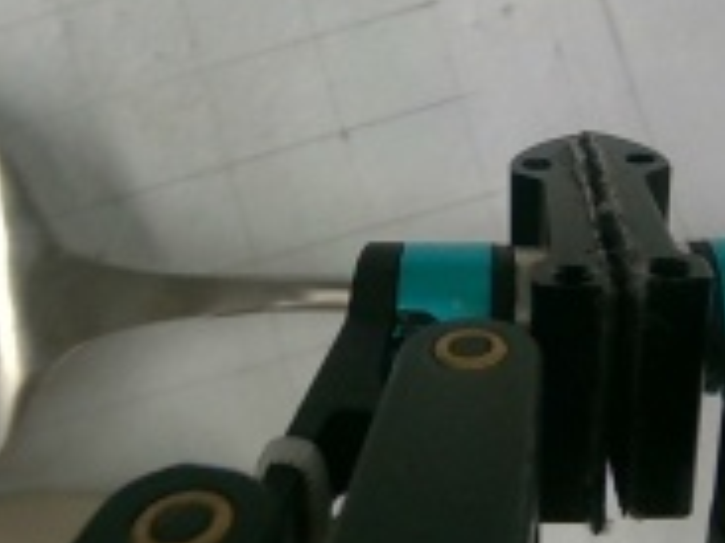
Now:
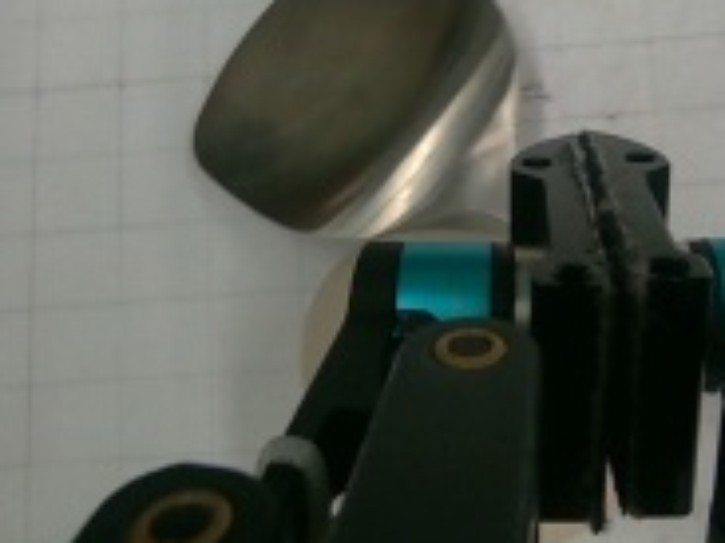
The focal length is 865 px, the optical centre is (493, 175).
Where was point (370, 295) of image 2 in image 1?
on the gripper
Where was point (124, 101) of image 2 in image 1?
out of view
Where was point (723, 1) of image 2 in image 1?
[317, 91]
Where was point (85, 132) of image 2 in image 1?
out of view
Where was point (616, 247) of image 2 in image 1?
on the gripper
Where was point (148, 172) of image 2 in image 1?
out of view
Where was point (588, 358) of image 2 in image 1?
on the gripper
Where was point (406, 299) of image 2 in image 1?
on the gripper
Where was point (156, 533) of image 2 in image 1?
on the gripper
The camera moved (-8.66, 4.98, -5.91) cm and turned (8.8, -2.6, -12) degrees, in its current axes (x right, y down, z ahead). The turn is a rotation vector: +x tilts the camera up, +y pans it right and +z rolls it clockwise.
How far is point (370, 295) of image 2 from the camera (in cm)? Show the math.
Same point in image 1: it moves with the camera, so can't triangulate
Estimated depth ≈ 7.4 cm
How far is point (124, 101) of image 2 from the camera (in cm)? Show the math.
Same point in image 1: out of view, so can't triangulate
Estimated depth ≈ 23.3 cm
